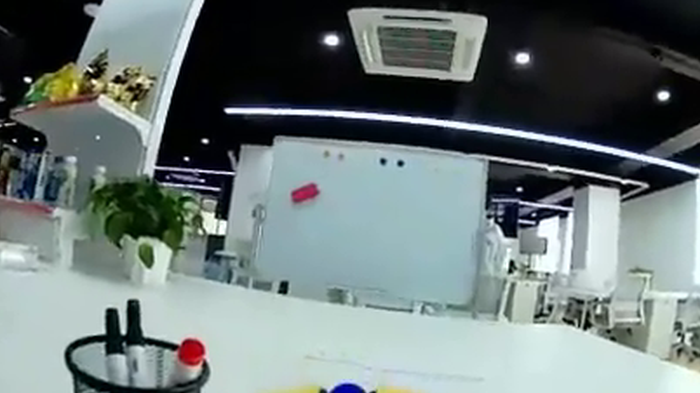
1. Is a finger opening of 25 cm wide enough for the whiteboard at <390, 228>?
No
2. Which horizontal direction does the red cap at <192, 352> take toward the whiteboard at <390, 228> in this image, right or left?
Right
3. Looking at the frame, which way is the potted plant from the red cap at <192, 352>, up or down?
Up
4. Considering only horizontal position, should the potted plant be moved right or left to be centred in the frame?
Right
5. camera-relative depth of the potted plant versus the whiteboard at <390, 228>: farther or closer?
Closer
